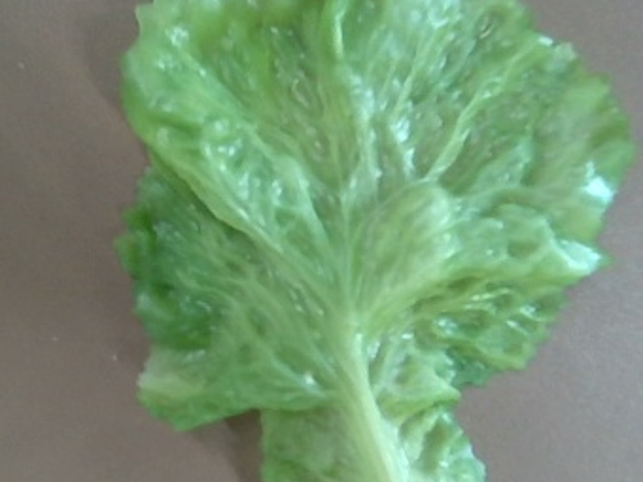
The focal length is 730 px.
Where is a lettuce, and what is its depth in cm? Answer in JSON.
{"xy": [382, 180], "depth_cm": 16.0}
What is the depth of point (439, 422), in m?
0.179
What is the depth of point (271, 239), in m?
0.160
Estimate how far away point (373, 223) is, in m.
0.159
